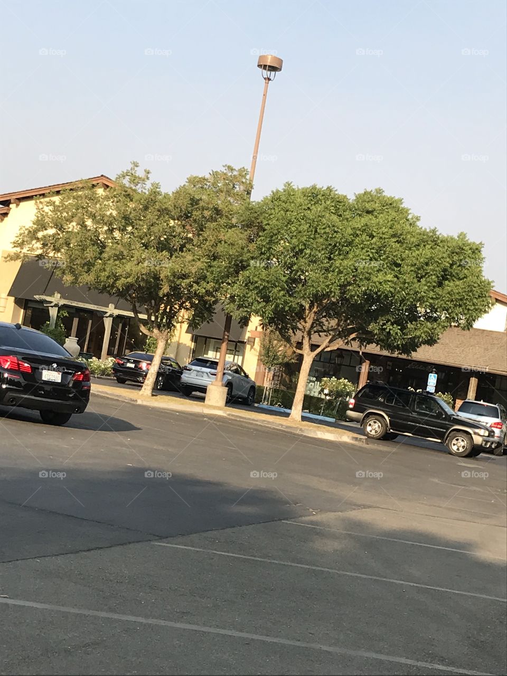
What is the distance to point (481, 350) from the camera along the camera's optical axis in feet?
136

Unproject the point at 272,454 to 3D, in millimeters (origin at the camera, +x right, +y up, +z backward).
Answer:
(382, -2310, -16391)

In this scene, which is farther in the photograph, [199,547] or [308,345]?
[308,345]

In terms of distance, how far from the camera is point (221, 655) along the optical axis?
15.9ft

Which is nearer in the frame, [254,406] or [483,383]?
[254,406]

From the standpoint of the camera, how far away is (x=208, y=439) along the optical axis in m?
17.0

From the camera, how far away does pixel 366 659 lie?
17.3ft

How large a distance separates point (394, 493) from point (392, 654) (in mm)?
8673

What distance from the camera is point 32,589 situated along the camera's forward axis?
5516 millimetres

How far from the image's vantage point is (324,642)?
215 inches

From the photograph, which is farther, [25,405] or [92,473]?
[25,405]

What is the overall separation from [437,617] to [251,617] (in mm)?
1795

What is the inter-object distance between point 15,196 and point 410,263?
27.7 m

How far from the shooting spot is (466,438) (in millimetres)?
26516

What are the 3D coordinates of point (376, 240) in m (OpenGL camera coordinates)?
(3.67, 2.92, -24.59)

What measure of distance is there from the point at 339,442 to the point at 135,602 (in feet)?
58.8

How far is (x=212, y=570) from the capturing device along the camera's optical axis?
6.84 metres

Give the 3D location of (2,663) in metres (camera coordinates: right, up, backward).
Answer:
(-1.30, -1.69, -4.28)

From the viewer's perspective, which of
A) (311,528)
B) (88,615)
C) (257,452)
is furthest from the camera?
(257,452)

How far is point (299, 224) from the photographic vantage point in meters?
25.2

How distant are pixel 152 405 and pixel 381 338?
7.92 meters

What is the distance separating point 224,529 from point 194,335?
39.5 metres

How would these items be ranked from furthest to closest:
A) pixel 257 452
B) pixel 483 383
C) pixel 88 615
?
pixel 483 383
pixel 257 452
pixel 88 615
